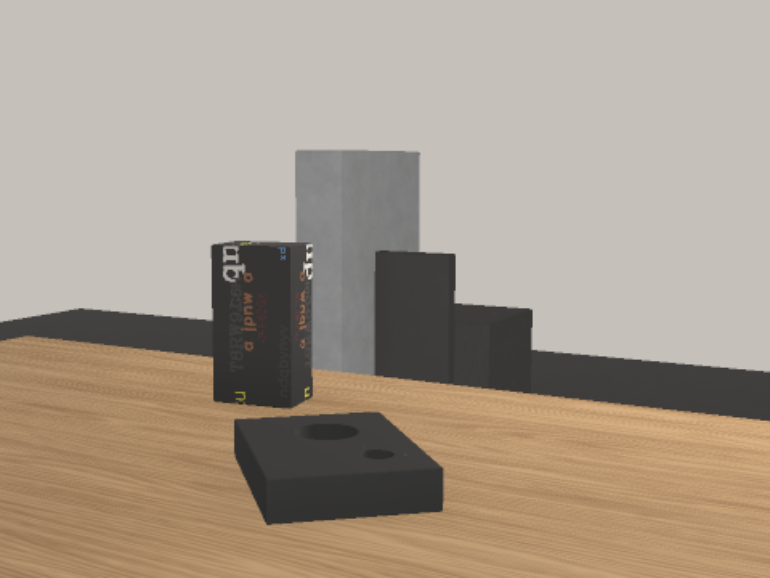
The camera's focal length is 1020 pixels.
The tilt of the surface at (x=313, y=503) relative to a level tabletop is 90°.
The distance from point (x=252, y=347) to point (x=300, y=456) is 17 cm.
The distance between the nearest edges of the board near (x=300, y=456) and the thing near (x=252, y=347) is 9 cm.
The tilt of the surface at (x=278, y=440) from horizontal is 0°.
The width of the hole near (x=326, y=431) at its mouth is 3 cm.
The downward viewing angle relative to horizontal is 7°.
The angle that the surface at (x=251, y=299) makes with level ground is 90°.
